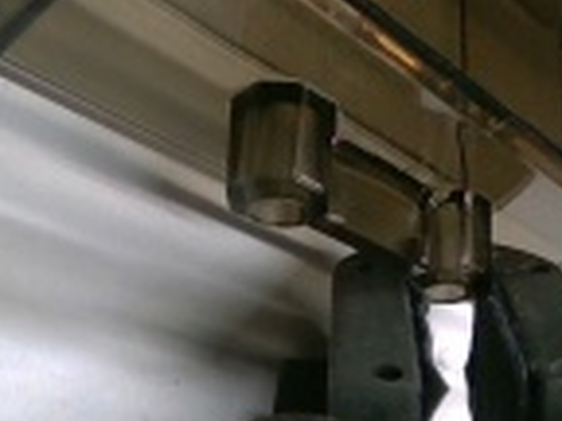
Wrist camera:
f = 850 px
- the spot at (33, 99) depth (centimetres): 8.2
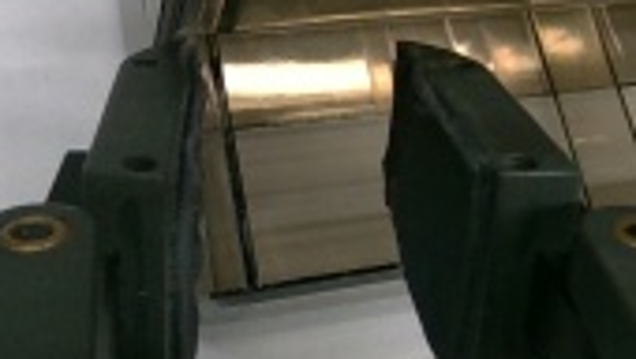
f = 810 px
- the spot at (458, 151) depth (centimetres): 8.1
